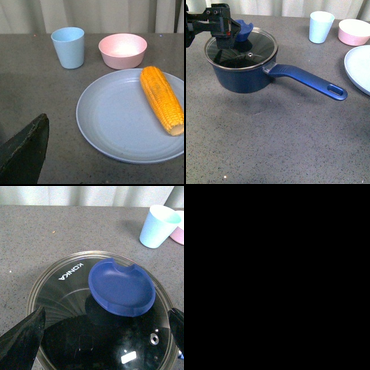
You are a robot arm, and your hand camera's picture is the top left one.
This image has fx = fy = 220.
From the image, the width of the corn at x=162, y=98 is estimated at 5 centimetres.
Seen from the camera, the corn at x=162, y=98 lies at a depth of 39 centimetres.
